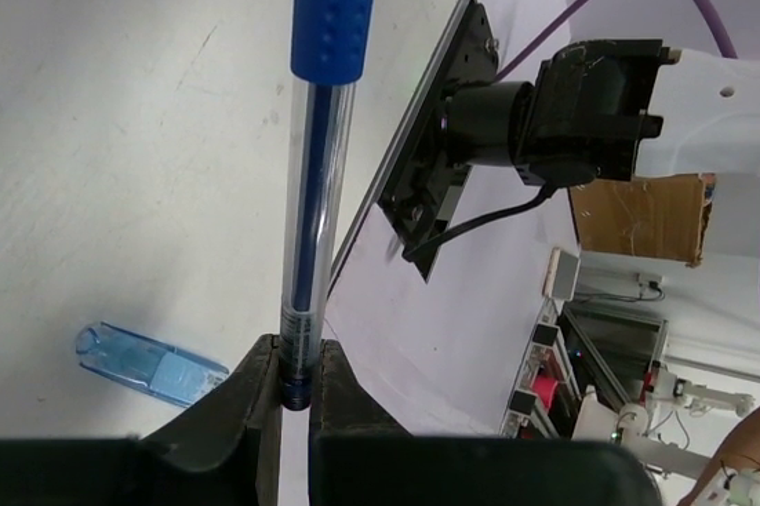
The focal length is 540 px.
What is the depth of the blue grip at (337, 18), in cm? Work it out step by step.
Physical span ~ 1.0 cm
Edges: (294, 16), (369, 20)
Span in pixels = sqrt((369 - 294)**2 + (20 - 16)**2) = 75 px
Distance = focal length * physical span / span in pixels = 540 * 1.0 / 75 = 7.2 cm
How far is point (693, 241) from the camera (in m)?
0.749
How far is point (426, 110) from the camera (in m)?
0.403
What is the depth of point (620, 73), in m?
0.328
